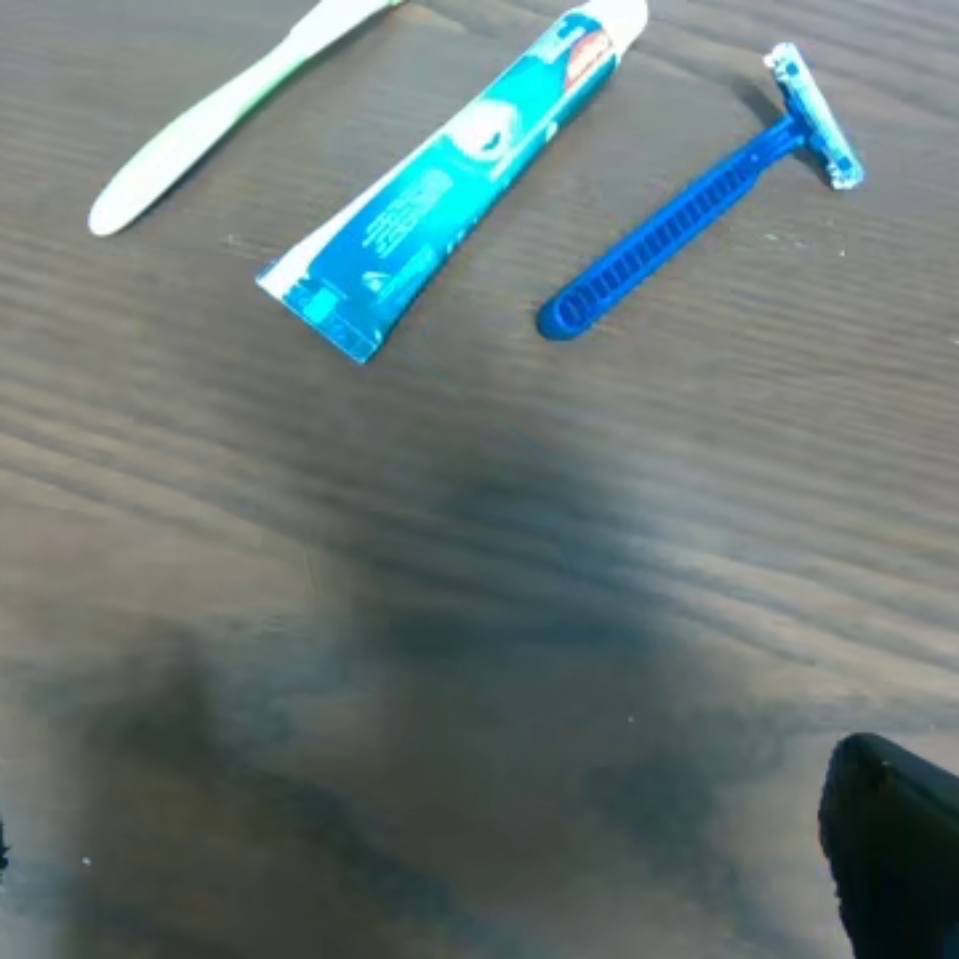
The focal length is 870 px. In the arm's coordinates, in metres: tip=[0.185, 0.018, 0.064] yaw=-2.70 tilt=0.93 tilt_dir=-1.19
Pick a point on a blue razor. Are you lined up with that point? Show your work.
Blue razor: at (805, 129)
Going straight down, the gripper lands at: (352, 841)
Error right in the picture ≈ 0.120 m
Error up in the picture ≈ 0.187 m
Picture right, in the arm's axes = (cos(yaw), sin(yaw)) = (cos(-2.70), sin(-2.70)) = (-0.904, -0.427)
Picture up, in the arm's axes = (-sin(yaw), cos(yaw)) = (0.427, -0.904)
Move = error right · picture right + error up · picture up = 0.120 · (-0.904, -0.427) + 0.187 · (0.427, -0.904) = (-0.029, -0.220) m
Target = tip + move = (0.185, 0.018) + (-0.029, -0.220) = (0.156, -0.202) m
Length of the move = √((-0.029)² + (-0.220)²) = 0.222 m
Lined up (within 0.02 m)? 0.222 ≥ 0.02, so no
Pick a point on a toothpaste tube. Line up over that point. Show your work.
Toothpaste tube: at (350, 278)
Going straight down, the gripper lands at: (352, 841)
Error right in the picture ≈ -0.005 m
Error up in the picture ≈ 0.124 m
Picture right, in the arm's axes = (cos(yaw), sin(yaw)) = (cos(-2.70), sin(-2.70)) = (-0.904, -0.427)
Picture up, in the arm's axes = (-sin(yaw), cos(yaw)) = (0.427, -0.904)
Move = error right · picture right + error up · picture up = -0.005 · (-0.904, -0.427) + 0.124 · (0.427, -0.904) = (0.057, -0.110) m
Target = tip + move = (0.185, 0.018) + (0.057, -0.110) = (0.242, -0.092) m
Length of the move = √(0.057² + (-0.110)²) = 0.124 m
Lined up already (within 0.02 m)? 0.124 ≥ 0.02, so no
